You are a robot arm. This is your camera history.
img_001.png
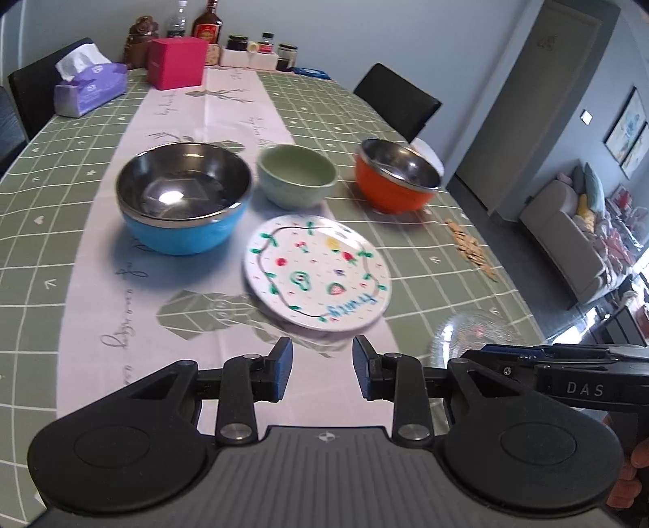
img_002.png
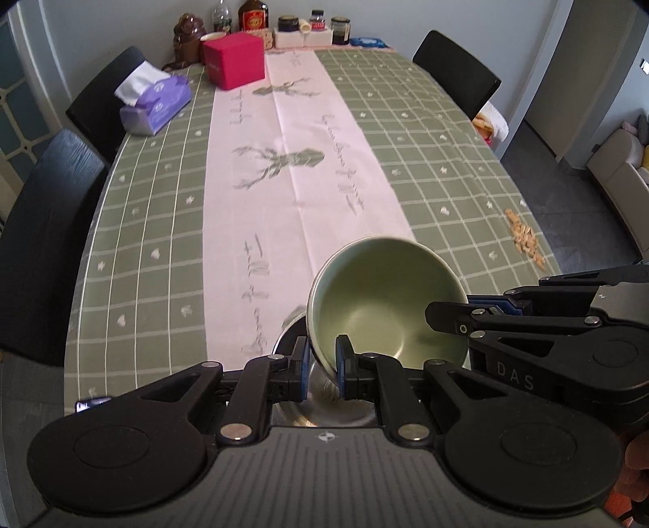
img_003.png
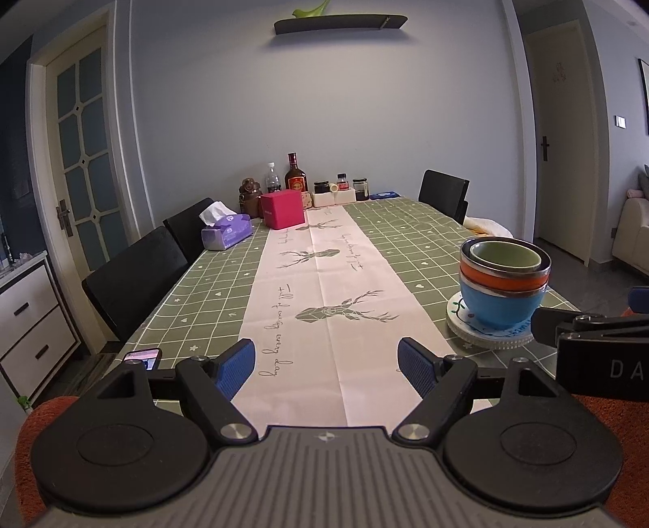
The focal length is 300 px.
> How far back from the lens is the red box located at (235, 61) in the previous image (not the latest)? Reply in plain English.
The red box located at (235, 61) in the previous image (not the latest) sits 556 millimeters from the camera.
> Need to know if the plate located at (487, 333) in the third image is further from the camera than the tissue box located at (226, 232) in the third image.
no
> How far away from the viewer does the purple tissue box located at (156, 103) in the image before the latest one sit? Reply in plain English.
Seen from the camera, the purple tissue box located at (156, 103) in the image before the latest one lies at a depth of 481 millimeters.
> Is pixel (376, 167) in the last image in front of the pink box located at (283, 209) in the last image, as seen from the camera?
no
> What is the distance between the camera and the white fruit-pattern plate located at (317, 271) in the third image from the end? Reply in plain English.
The camera sees the white fruit-pattern plate located at (317, 271) in the third image from the end at a depth of 297 millimeters.
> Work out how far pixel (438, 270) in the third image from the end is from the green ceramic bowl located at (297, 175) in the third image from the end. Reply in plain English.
The Euclidean distance from pixel (438, 270) in the third image from the end to the green ceramic bowl located at (297, 175) in the third image from the end measures 218 millimeters.
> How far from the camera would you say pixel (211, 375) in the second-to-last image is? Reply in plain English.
The camera is separated from pixel (211, 375) in the second-to-last image by 86 millimeters.
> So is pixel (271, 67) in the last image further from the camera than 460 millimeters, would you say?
yes
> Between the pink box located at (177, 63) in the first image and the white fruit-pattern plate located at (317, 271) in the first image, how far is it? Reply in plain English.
Measured point to point, the white fruit-pattern plate located at (317, 271) in the first image and the pink box located at (177, 63) in the first image are 608 millimeters apart.
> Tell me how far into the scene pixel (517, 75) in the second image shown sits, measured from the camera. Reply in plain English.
The z-distance from the camera to pixel (517, 75) in the second image shown is 1020 millimeters.
